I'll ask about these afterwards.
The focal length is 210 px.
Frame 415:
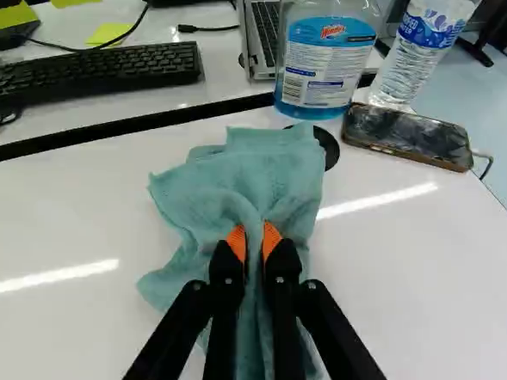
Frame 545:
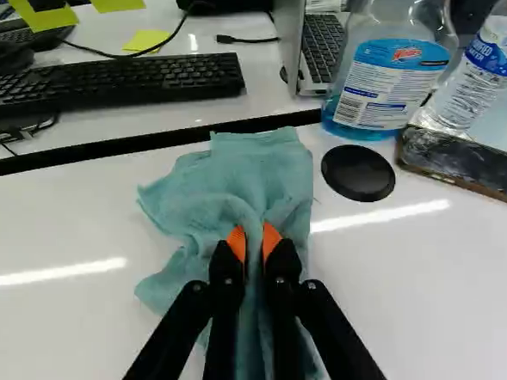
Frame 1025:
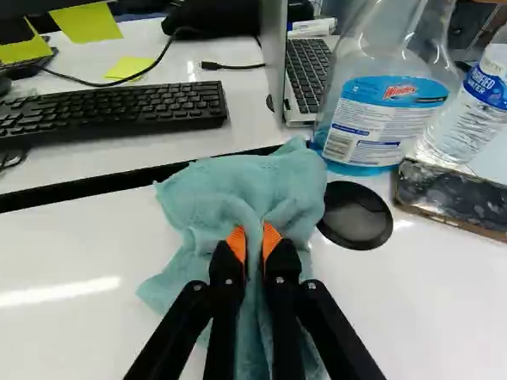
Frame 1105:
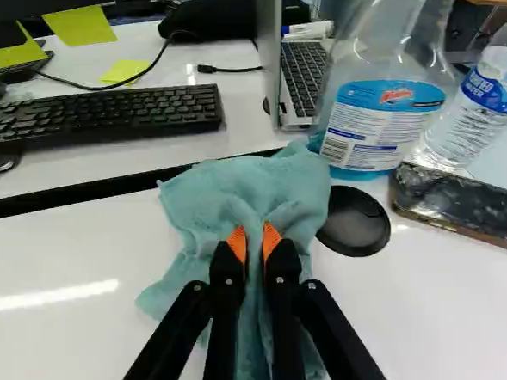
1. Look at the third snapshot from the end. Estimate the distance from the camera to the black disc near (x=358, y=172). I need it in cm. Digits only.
25.9
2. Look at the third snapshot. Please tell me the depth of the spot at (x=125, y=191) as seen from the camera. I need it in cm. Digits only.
25.4
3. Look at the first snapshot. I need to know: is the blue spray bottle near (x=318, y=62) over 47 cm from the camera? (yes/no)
No.
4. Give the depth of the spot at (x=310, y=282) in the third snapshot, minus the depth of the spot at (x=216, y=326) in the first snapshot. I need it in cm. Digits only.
2.7
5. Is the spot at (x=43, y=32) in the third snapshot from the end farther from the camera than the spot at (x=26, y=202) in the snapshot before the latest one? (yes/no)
Yes.
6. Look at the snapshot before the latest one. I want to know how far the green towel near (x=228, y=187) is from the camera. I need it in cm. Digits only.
18.4
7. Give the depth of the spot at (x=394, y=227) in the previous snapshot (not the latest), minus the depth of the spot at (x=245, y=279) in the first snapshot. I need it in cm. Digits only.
9.4
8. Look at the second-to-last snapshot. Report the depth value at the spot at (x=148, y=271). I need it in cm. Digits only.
19.7
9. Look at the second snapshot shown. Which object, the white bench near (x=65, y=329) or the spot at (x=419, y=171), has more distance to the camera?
spot at (x=419, y=171)
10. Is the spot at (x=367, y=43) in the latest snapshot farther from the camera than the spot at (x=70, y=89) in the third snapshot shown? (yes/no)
No.
